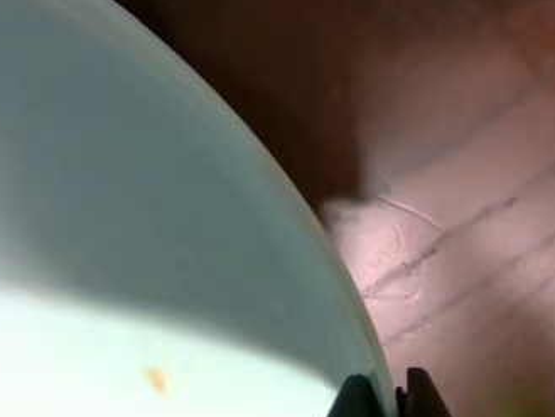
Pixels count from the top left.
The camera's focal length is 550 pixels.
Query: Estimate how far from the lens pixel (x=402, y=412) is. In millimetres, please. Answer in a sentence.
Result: From the lens, pixel (x=402, y=412) is about 74mm away.
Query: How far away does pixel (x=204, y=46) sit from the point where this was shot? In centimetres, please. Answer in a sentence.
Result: The estimated depth of pixel (x=204, y=46) from the camera is 11cm.
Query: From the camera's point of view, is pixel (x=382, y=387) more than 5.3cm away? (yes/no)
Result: Yes.
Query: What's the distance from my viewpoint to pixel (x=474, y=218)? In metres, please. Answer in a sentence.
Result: The camera sees pixel (x=474, y=218) at a depth of 0.12m.
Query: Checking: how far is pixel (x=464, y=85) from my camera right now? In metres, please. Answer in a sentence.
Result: Pixel (x=464, y=85) appears at a camera distance of 0.11m.
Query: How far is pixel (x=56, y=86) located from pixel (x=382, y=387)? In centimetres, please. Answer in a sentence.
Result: The distance from pixel (x=56, y=86) to pixel (x=382, y=387) is 8cm.
